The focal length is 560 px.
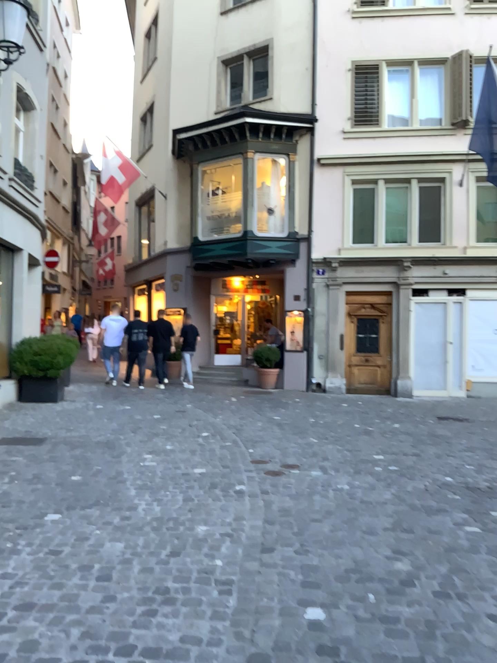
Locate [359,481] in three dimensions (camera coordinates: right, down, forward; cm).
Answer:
(100, 139, 495)

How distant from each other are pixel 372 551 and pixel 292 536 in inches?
20.9

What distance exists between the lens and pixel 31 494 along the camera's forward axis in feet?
14.2

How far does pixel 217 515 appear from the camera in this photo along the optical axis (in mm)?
3994

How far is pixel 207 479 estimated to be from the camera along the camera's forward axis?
4.99 meters

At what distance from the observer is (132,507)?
13.4 ft

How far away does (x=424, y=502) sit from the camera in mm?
4324

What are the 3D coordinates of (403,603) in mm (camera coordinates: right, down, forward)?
(748, 1335, 2674)

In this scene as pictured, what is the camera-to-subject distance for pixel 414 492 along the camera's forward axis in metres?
4.61

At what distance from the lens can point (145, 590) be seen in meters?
2.77

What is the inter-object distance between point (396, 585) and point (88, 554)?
1708mm

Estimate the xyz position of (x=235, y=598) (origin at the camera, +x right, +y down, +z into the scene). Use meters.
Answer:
(-0.06, 1.33, 2.72)

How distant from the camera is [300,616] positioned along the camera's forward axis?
8.36 ft

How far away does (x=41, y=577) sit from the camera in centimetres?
290
